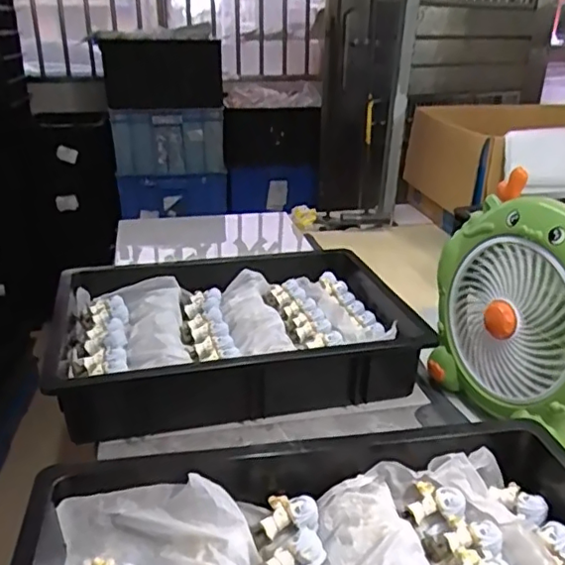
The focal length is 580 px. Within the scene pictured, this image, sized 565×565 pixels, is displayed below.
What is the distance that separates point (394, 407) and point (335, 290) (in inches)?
9.41

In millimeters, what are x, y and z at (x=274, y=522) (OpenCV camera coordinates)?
(-7, 197, 476)

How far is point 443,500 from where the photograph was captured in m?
0.492

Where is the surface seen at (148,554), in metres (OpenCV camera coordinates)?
(-0.106, 0.214, 0.457)

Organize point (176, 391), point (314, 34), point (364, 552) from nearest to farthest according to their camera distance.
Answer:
1. point (364, 552)
2. point (176, 391)
3. point (314, 34)

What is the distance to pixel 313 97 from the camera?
2.829 m

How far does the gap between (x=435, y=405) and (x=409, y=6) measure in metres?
0.750

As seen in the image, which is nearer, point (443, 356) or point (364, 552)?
point (364, 552)

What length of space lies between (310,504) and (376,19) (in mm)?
1647

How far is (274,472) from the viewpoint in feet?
1.717

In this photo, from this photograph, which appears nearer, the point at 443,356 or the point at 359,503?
the point at 359,503

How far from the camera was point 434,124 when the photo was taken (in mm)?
1307

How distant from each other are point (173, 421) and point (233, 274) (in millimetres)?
336

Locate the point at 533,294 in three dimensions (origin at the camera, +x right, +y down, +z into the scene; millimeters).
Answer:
(262, 13, 605)

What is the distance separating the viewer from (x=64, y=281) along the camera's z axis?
2.899ft

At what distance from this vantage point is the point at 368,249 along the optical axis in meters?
1.373

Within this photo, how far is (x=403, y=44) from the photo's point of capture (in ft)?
3.614

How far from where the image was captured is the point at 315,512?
478mm

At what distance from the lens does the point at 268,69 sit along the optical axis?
2.816 meters

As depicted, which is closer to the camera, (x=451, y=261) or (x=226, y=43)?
(x=451, y=261)

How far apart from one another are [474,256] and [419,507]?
0.308 metres

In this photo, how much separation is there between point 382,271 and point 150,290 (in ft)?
2.034

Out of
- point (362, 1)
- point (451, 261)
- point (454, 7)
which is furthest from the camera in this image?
point (454, 7)
